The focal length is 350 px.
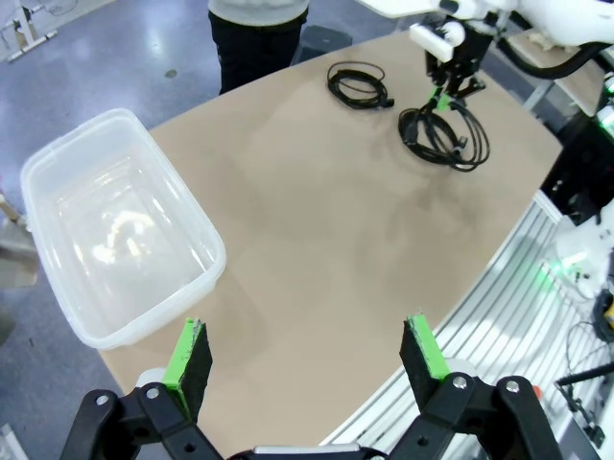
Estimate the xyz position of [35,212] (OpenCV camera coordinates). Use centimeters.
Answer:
(-37.2, -3.3, 37.5)

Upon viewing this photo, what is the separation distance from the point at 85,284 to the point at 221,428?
283mm

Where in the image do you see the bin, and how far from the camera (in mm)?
[207,244], 443 mm

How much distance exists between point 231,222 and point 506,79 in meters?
2.97

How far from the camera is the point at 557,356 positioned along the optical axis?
2.230 ft

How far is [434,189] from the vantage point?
0.64 meters

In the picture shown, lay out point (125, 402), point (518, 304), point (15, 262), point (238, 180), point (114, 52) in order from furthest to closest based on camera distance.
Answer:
point (114, 52) > point (15, 262) > point (518, 304) > point (238, 180) > point (125, 402)

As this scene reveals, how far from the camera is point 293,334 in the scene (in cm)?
47.7

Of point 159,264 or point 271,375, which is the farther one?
point 159,264

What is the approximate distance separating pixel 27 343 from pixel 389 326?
1.47 m

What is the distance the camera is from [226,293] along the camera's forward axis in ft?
1.60

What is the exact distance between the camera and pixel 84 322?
0.34 meters

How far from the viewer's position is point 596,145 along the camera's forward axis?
1.38 m

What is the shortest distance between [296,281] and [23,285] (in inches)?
56.64

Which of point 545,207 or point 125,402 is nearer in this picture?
point 125,402

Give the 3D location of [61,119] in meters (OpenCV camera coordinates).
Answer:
(-1.468, -0.704, 1.647)

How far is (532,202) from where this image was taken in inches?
35.11

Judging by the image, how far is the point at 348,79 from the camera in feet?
2.48
